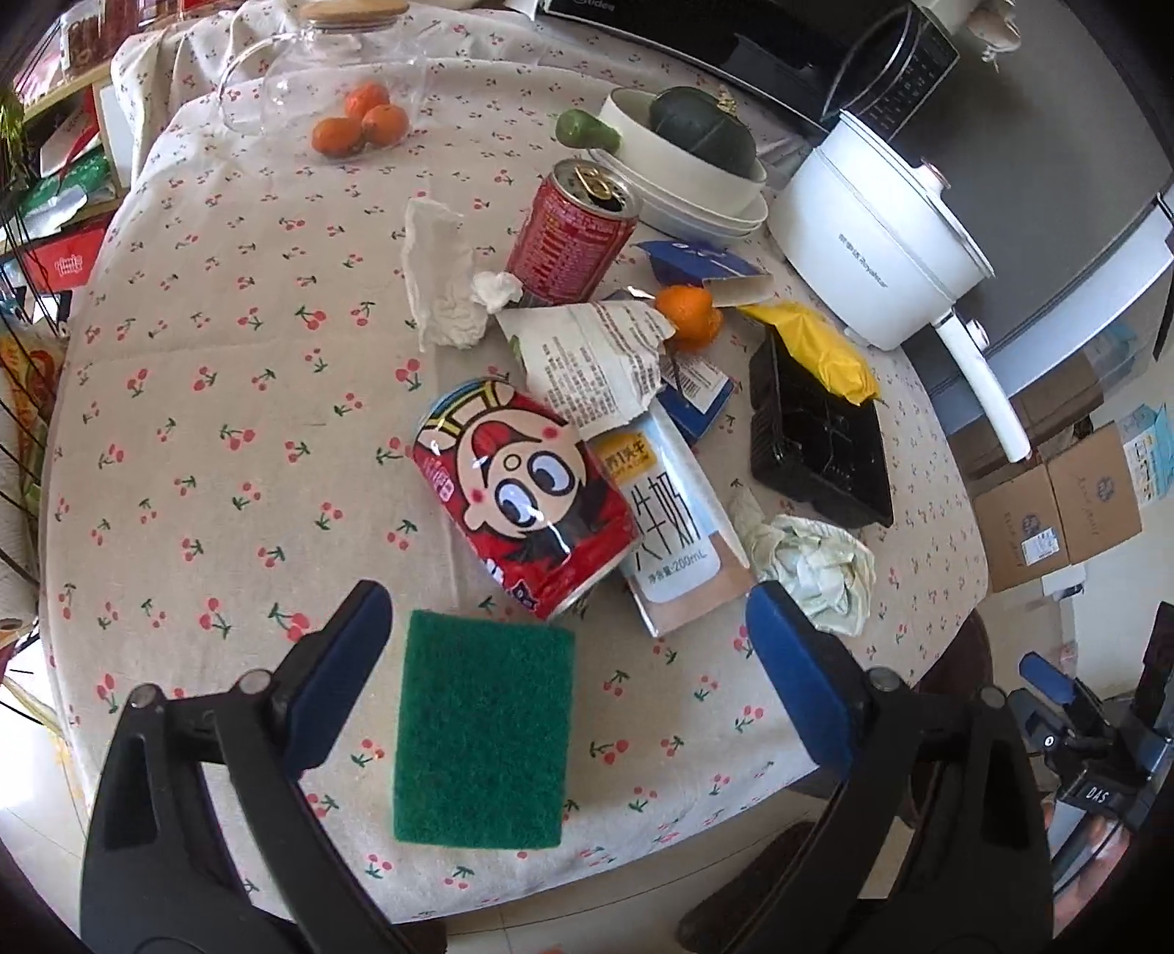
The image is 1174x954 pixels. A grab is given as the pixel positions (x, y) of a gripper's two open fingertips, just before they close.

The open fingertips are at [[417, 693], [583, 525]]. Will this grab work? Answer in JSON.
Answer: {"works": false, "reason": "finger_hits_object"}

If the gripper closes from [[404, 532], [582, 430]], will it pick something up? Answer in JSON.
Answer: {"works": true}

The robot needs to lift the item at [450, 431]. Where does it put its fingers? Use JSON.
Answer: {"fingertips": [[431, 575], [598, 447]]}

